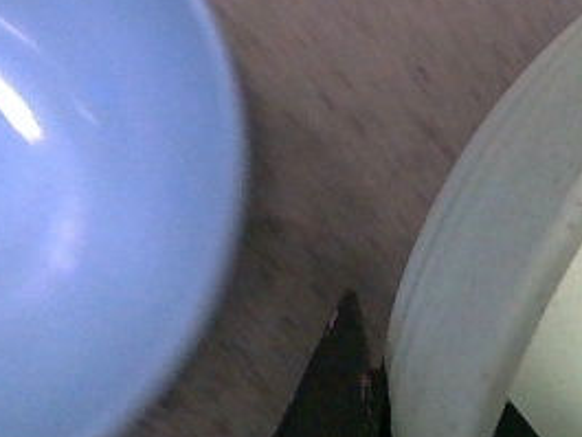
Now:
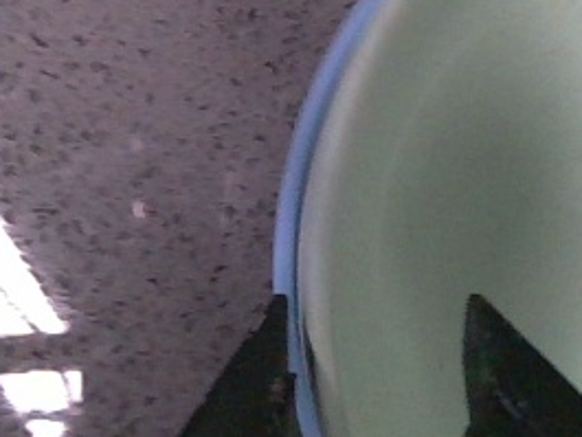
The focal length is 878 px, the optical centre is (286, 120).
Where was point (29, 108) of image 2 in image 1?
out of view
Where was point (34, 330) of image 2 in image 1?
out of view
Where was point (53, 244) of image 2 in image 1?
out of view
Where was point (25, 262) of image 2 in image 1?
out of view
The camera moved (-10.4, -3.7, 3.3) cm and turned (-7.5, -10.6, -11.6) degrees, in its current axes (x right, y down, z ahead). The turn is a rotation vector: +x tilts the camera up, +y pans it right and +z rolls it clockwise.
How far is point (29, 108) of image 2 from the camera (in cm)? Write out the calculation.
In image 1: out of view, so can't triangulate
Depth ≈ 16.5 cm
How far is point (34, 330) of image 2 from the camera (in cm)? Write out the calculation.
In image 1: out of view, so can't triangulate
Depth ≈ 16.2 cm
